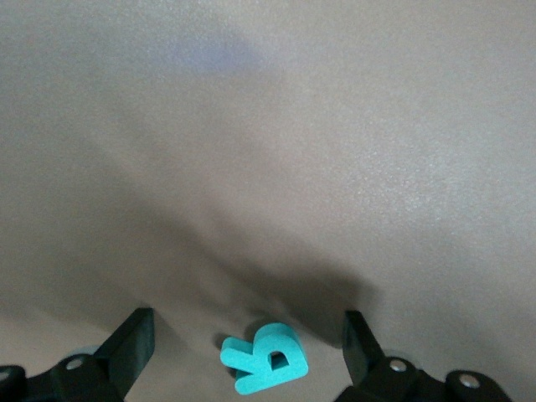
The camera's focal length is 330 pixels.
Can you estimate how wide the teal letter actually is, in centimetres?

Probably around 3 cm.

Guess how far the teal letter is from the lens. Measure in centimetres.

Estimated at 14 cm.

